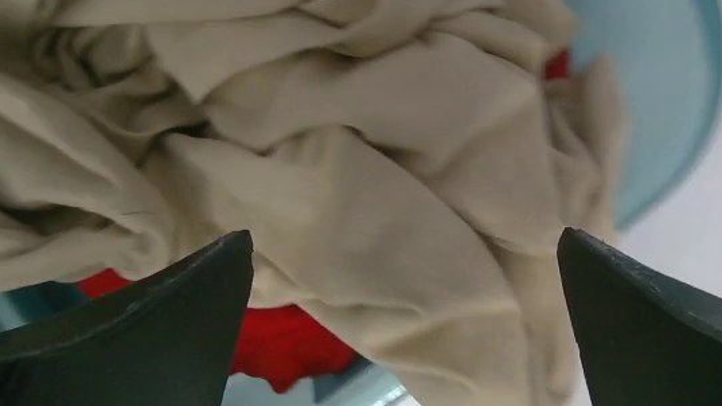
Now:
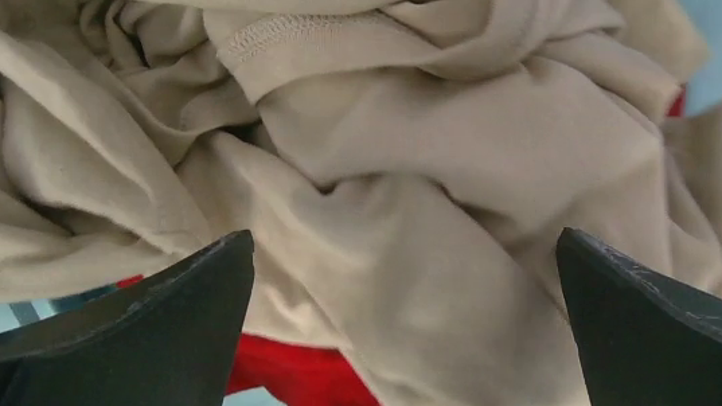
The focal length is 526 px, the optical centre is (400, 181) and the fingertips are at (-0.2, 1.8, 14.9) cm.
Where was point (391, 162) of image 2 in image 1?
[316, 121]
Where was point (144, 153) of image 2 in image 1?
[107, 151]
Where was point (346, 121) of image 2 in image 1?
[276, 99]
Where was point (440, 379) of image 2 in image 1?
[381, 287]
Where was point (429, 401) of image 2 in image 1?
[374, 311]
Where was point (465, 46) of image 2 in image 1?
[364, 24]
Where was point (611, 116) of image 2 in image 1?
[494, 70]
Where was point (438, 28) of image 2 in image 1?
[343, 16]
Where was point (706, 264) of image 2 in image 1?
[582, 175]
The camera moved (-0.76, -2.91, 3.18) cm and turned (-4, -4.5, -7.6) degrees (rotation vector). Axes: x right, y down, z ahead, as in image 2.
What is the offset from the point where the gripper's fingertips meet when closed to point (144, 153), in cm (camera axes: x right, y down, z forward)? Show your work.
Match in image 1: (107, 151)
Lens distortion: small
Without the rotation = (107, 151) rotated by (4, 4.5, 7.6) degrees = (165, 81)
Parallax in y = 81 - 153 = -72 px
Pixels from centre = 81 - 181 = -100 px
Depth = (focal length × move down - pixels from centre × move ahead) / parallax = (526 × (-2.91) - (-100) × 3.18) / (-72) = (-1530.66 - (-318)) / (-72) = -1212.66 / (-72) = 16.8 cm
Right of the camera = (x - centre x) × depth / focal length = (144 - 400) × 16.8 / 526 = -8.2 cm
Down from the camera = (y - centre y) × depth / focal length = (153 - 181) × 16.8 / 526 = -0.9 cm
Offset = (right, down, depth) - fingertips = (-8.2, -0.9, 16.8) - (-0.2, 1.8, 14.9) = (-8.0, -2.7, 1.9) cm
Is that point where the fingertips would close? no
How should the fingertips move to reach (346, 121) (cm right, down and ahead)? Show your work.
Match in image 1: (276, 99)
Lens distortion: small
Without the rotation = (276, 99) rotated by (4, 4.5, 7.6) degrees = (332, 49)
Parallax in y = 49 - 121 = -72 px
Pixels from centre = 49 - 181 = -132 px
Depth = (focal length × move down - pixels from centre × move ahead) / parallax = (526 × (-2.91) - (-132) × 3.18) / (-72) = (-1530.66 - (-419.76)) / (-72) = -1110.9 / (-72) = 15.4 cm
Right of the camera = (x - centre x) × depth / focal length = (346 - 400) × 15.4 / 526 = -1.6 cm
Down from the camera = (y - centre y) × depth / focal length = (121 - 181) × 15.4 / 526 = -1.8 cm
Offset = (right, down, depth) - fingertips = (-1.6, -1.8, 15.4) - (-0.2, 1.8, 14.9) = (-1.4, -3.6, 0.5) cm
Is that point where the fingertips would close? no
